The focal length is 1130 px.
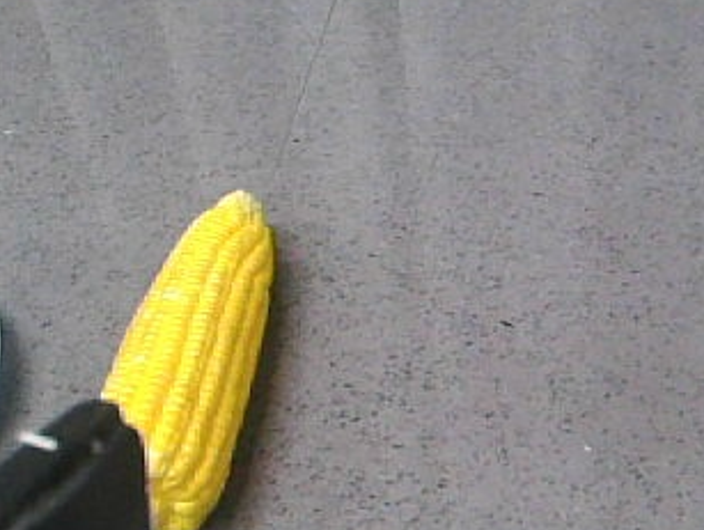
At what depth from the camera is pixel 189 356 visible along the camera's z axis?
415 millimetres

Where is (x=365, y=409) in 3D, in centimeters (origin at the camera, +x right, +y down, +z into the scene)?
(0.6, 5.6, 45.0)

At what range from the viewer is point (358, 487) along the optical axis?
0.419 meters

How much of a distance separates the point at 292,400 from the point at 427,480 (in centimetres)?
6.9

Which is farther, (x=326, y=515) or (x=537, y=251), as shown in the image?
(x=537, y=251)

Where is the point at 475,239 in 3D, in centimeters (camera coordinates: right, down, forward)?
(5.8, -1.2, 52.7)

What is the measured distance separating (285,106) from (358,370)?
22.5cm

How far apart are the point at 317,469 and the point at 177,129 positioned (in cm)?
26.9

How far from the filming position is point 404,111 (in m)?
0.630

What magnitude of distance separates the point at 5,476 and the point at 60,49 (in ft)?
2.182

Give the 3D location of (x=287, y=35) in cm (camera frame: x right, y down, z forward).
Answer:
(-4.1, -14.6, 71.7)

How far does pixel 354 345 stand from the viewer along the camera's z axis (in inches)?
18.87

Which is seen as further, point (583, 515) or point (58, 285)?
point (58, 285)

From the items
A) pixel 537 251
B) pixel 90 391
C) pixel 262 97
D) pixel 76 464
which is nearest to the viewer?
pixel 76 464

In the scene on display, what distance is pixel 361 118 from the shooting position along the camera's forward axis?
0.628 meters

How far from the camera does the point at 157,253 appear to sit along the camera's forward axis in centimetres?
54.6

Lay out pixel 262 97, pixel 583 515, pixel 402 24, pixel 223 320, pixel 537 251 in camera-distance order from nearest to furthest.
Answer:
pixel 583 515, pixel 223 320, pixel 537 251, pixel 262 97, pixel 402 24

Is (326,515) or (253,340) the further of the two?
(253,340)

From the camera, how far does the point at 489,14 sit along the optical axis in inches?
28.15

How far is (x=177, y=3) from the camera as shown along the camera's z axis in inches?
30.45

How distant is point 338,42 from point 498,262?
0.249m

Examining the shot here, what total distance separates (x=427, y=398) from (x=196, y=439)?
0.327 feet

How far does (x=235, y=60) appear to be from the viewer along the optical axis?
2.289 feet
